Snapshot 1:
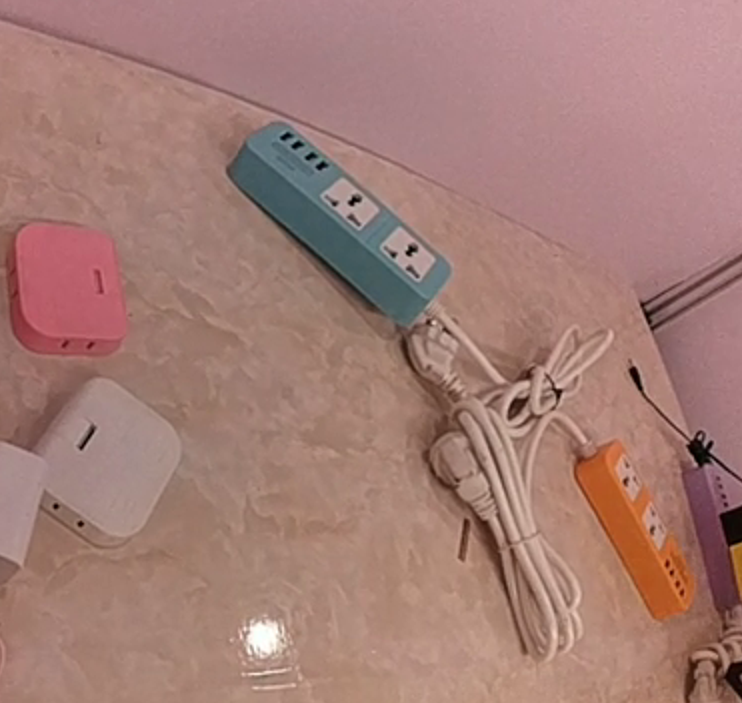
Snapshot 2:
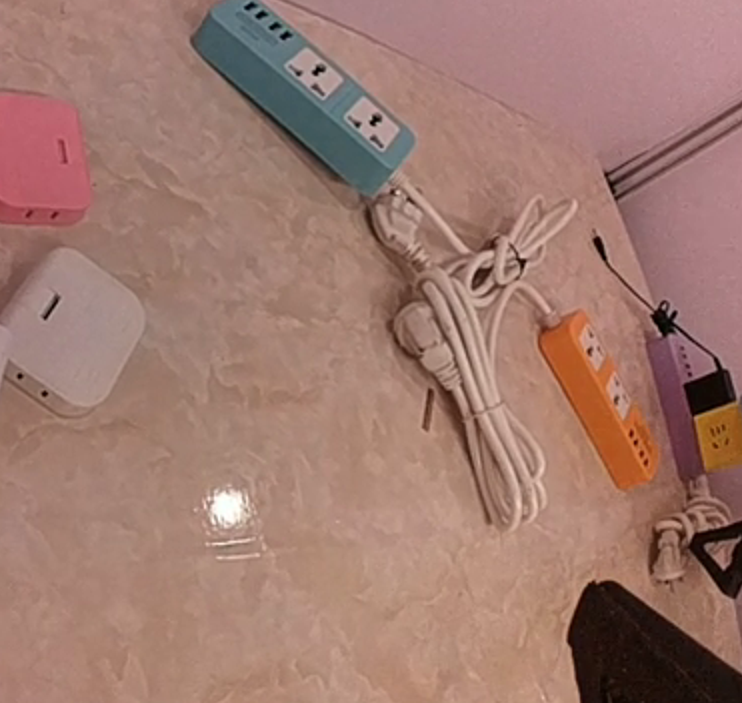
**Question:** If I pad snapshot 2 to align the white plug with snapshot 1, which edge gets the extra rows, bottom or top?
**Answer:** top

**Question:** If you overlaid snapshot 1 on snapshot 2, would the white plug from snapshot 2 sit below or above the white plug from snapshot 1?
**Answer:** above

